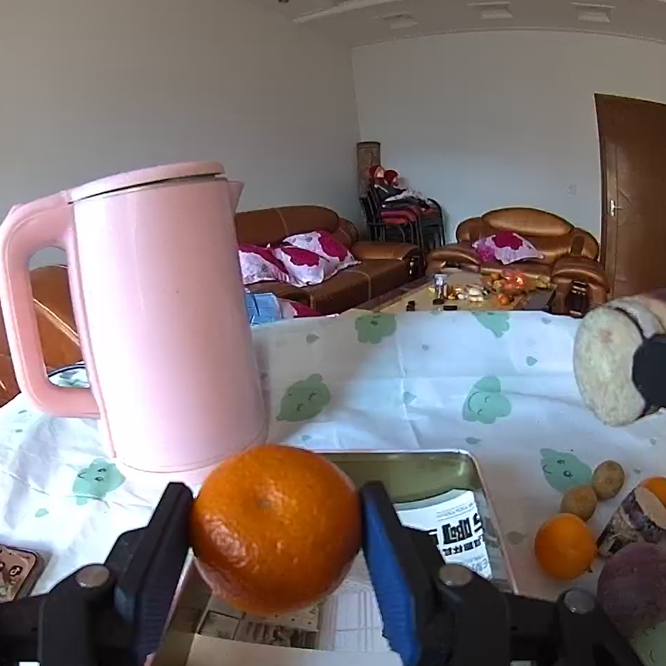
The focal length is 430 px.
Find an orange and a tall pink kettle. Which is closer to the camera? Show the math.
Orange: pixel (277, 517), depth ≈ 9.8 cm
Tall pink kettle: pixel (174, 392), depth ≈ 29.7 cm
Depths: 9.8 < 29.7
Closer: orange
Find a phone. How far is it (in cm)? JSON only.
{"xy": [1, 571], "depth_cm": 21.7}
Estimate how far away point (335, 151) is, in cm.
387.8
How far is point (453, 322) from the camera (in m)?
0.428
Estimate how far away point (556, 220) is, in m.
3.000
